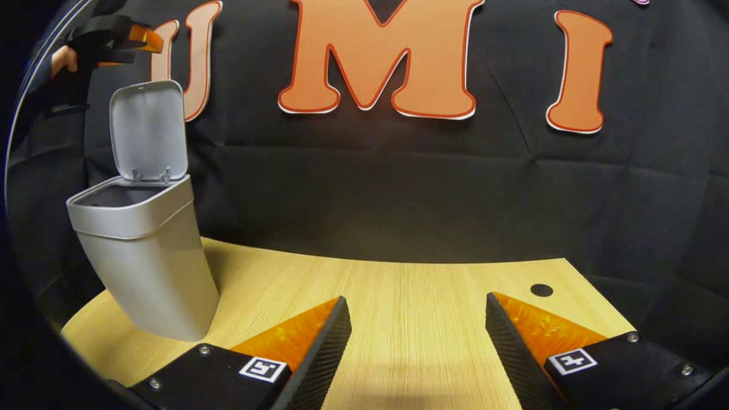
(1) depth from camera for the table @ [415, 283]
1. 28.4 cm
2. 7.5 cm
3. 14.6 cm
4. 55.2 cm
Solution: 4. 55.2 cm
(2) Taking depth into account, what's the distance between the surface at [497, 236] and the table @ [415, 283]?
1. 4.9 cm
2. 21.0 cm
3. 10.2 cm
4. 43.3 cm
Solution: 2. 21.0 cm
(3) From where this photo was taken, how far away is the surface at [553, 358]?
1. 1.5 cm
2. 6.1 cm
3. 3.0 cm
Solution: 2. 6.1 cm
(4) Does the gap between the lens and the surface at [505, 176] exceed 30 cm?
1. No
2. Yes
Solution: 2. Yes
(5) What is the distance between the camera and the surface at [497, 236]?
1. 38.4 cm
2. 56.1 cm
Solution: 2. 56.1 cm
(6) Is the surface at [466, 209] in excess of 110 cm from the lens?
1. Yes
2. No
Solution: 2. No
